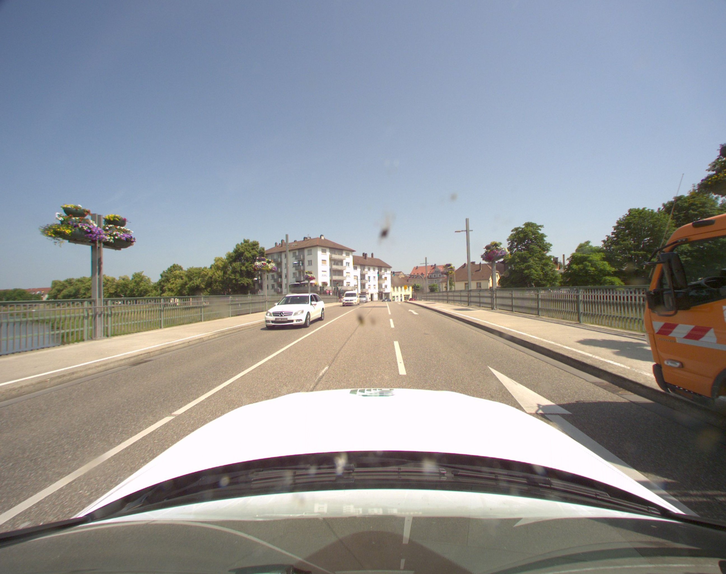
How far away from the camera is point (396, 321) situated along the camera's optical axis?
12.7 metres

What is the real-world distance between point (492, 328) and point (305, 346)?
6.14 meters

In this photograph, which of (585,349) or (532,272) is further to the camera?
(532,272)

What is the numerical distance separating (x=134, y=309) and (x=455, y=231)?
20.5m

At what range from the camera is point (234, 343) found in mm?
8358

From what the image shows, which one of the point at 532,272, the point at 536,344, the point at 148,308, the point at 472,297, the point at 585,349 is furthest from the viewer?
the point at 532,272

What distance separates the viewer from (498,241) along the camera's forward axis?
647 inches

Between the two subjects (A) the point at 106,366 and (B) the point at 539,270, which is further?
(B) the point at 539,270

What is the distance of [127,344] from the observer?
7902 millimetres

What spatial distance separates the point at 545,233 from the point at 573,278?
9.47m

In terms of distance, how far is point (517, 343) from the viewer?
23.8 feet

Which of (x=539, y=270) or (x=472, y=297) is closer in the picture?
(x=472, y=297)

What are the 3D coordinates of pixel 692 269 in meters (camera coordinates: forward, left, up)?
(2.63, -3.14, 0.15)

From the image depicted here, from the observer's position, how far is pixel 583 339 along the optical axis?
22.1ft

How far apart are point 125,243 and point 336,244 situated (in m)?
70.6

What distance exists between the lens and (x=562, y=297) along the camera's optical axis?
10.4m

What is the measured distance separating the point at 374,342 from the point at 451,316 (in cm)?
813

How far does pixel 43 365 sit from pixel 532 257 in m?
49.2

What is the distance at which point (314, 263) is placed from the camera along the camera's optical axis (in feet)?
232

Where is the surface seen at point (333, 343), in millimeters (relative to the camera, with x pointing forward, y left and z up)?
(7584, 964, -1594)

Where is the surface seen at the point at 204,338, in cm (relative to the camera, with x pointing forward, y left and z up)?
(893, 539, -171)

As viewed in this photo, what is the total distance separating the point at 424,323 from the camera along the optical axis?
467 inches

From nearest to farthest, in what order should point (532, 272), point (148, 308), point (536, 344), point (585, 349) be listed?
1. point (585, 349)
2. point (536, 344)
3. point (148, 308)
4. point (532, 272)
